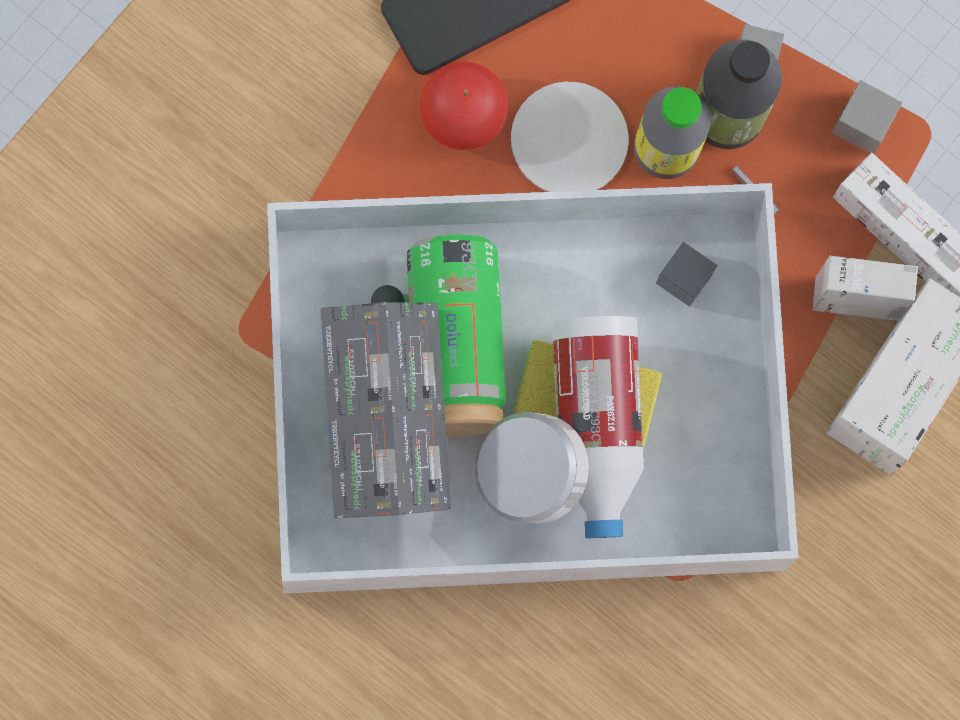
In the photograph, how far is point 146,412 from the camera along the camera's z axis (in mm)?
2517

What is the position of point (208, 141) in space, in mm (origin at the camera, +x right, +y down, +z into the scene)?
(-221, -178, 2563)

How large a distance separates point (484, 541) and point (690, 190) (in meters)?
0.323

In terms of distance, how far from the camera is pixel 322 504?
2.503 m

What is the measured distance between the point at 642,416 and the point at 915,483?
0.230 metres

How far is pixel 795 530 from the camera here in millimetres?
2442

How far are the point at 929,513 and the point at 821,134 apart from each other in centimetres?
32.4

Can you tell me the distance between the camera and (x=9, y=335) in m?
2.524

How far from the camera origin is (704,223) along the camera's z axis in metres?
2.562

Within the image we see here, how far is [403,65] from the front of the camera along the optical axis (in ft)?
8.467

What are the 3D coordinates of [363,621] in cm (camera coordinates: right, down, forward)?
(-9.2, 20.7, 249.1)

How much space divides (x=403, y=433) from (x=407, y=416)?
15 millimetres

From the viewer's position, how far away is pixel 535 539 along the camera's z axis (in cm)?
250.5

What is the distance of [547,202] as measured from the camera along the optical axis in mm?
2497
